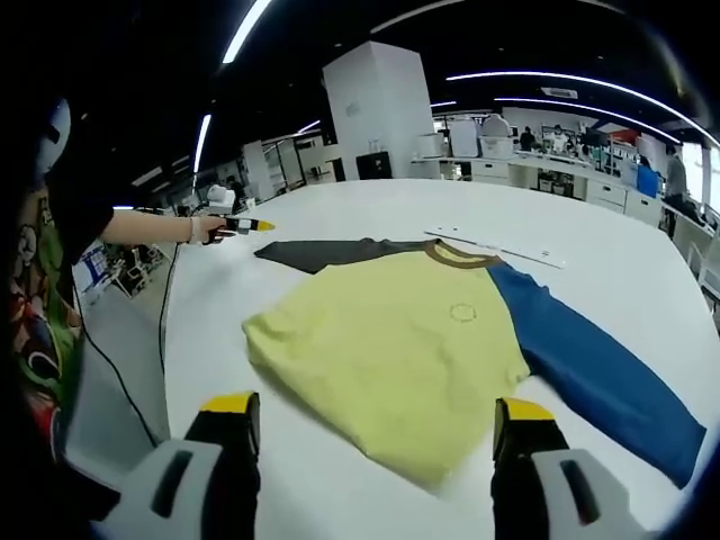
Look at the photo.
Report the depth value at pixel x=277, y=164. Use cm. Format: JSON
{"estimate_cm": 522.7}
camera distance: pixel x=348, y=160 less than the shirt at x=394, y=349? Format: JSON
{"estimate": false}
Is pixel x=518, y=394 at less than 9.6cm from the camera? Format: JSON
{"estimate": false}
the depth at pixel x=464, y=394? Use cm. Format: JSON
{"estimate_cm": 17.7}
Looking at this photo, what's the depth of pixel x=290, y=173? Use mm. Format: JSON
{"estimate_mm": 5526}
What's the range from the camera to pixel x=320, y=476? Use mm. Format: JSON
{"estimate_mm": 140}
